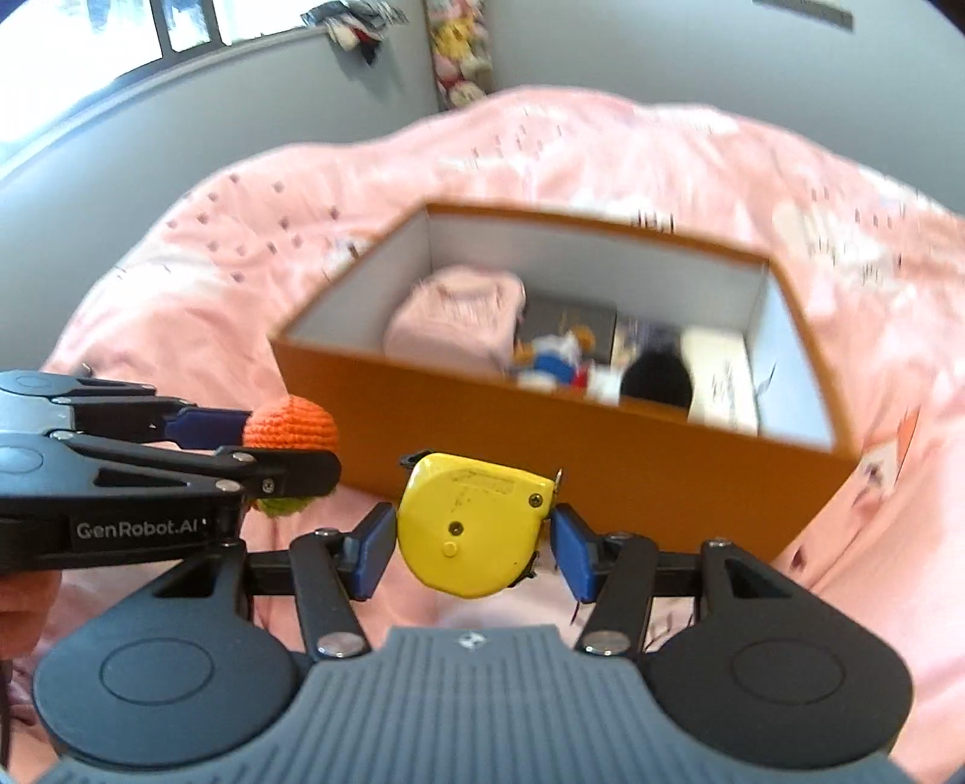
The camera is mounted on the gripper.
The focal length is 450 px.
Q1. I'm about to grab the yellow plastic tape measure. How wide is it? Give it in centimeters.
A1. Around 3.9 cm.

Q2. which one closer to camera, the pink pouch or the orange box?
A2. The orange box.

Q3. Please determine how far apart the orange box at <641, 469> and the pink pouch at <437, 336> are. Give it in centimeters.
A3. Around 17.0 cm.

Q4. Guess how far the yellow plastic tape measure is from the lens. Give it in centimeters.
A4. Around 12.0 cm.

